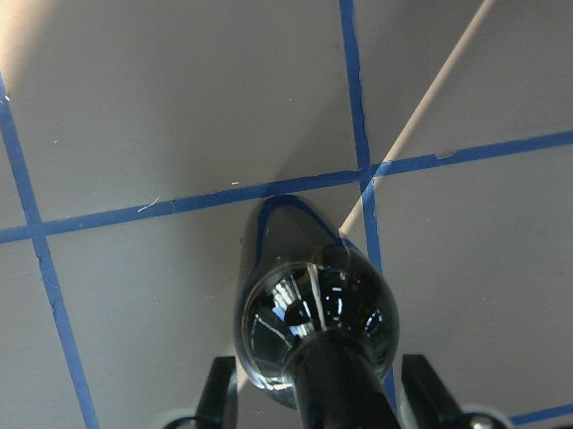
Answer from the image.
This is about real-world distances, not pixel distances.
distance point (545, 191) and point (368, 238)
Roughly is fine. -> approximately 6 in
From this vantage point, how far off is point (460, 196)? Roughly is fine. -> approximately 14 in
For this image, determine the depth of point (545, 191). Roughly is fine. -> approximately 14 in
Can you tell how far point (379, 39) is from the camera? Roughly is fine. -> approximately 13 in
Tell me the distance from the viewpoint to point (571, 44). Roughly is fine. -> approximately 13 in
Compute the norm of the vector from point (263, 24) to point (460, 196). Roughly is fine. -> approximately 8 in
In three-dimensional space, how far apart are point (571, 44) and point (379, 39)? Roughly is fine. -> approximately 6 in
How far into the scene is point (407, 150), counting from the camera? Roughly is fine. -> approximately 13 in
